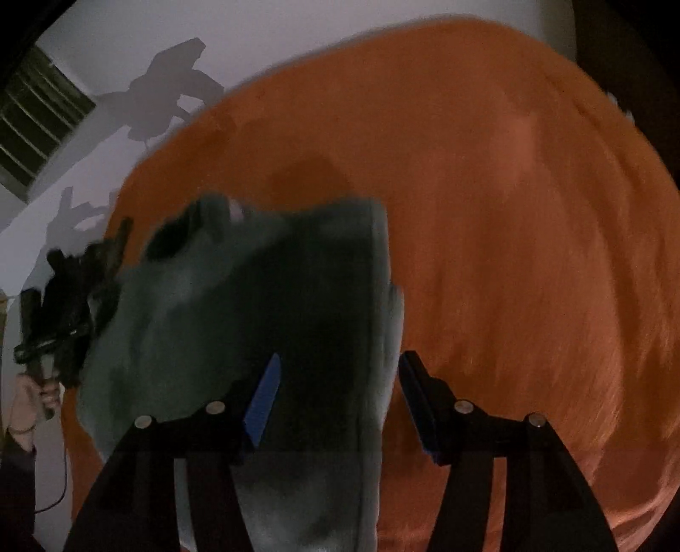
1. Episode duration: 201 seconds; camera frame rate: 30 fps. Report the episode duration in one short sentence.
The episode lasts 201 seconds.
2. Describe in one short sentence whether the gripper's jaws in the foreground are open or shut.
The gripper's jaws are open.
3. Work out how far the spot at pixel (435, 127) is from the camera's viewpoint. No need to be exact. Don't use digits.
nine inches
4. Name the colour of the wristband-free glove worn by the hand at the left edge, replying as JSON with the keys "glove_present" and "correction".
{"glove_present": false, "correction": "The hand at the left edge is bare, not gloved."}
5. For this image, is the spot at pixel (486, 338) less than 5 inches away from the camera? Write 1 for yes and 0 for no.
0
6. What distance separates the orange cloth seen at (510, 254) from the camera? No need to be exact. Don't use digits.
six inches
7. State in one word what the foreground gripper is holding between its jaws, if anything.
Nothing
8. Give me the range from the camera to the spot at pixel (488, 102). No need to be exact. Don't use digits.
nine inches
